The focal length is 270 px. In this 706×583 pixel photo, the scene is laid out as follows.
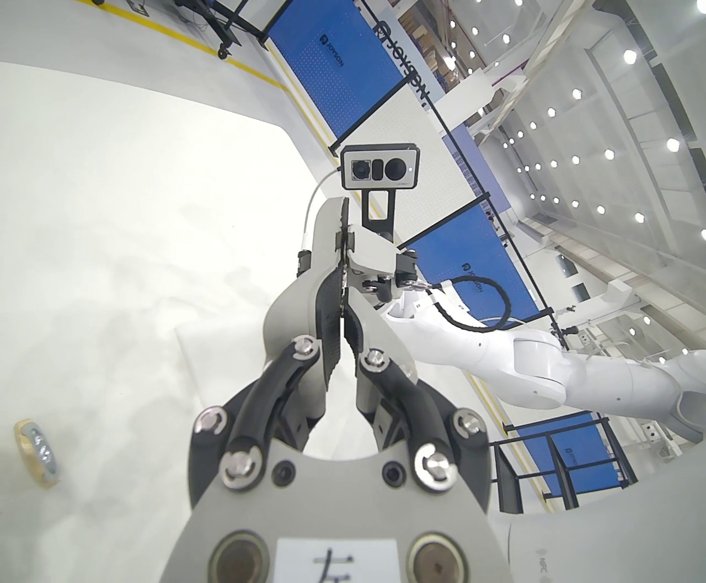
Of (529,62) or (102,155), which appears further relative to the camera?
(529,62)

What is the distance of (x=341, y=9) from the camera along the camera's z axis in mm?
2589

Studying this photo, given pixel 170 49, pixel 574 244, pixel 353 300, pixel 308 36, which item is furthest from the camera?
pixel 574 244

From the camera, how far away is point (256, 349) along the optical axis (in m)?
0.342

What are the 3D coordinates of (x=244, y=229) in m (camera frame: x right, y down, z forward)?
(-0.156, -0.099, 0.415)

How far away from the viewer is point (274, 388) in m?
0.078

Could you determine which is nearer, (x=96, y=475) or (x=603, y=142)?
(x=96, y=475)

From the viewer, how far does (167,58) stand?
59.86 inches

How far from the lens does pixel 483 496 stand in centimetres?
6.0

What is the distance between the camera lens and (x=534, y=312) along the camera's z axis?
2946 mm

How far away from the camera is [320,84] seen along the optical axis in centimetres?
294.1

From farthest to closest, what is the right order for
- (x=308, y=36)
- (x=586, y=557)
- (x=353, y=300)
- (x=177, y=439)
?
(x=308, y=36), (x=586, y=557), (x=177, y=439), (x=353, y=300)

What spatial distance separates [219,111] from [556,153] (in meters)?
6.389

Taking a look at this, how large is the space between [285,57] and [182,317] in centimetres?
388.5

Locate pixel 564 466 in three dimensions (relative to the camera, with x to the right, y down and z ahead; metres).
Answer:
(1.402, 1.103, 1.550)

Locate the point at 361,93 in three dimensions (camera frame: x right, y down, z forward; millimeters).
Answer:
(206, -2188, 2839)

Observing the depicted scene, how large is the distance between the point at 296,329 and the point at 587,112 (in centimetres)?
578.6

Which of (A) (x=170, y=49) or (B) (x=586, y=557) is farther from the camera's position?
(A) (x=170, y=49)

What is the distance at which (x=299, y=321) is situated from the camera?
0.093 meters

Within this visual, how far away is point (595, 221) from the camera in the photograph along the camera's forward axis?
4.762m

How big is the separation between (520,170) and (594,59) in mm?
2439

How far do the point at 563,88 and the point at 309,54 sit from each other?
394.9 centimetres

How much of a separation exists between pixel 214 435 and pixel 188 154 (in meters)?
0.443
